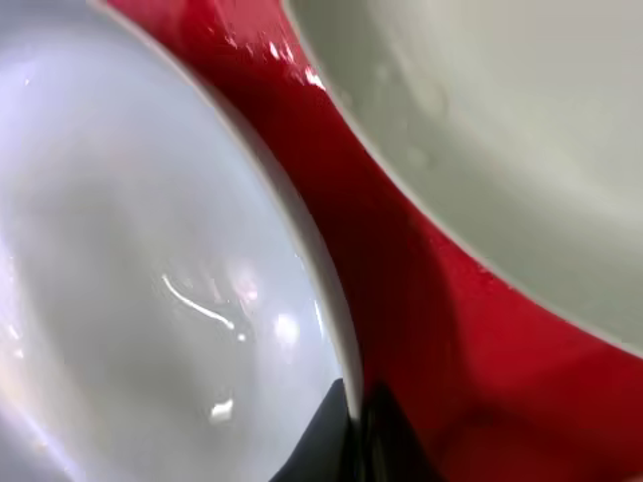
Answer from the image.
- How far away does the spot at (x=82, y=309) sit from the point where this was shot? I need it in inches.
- It's about 5.6 in away.
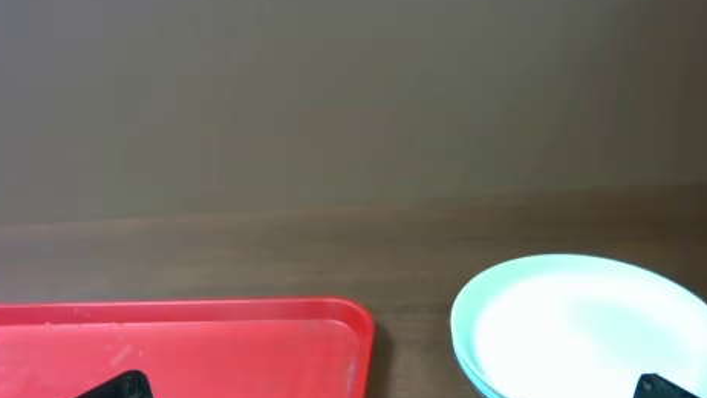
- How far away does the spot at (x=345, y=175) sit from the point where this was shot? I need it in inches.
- It's about 24.6 in away.
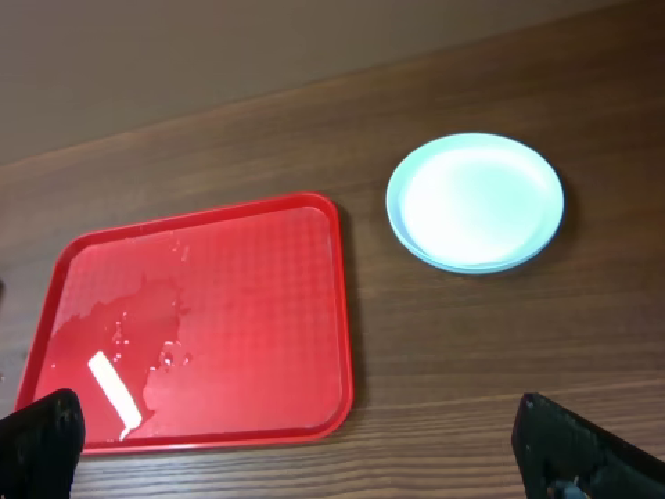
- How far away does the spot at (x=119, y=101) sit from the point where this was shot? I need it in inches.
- It's about 27.3 in away.
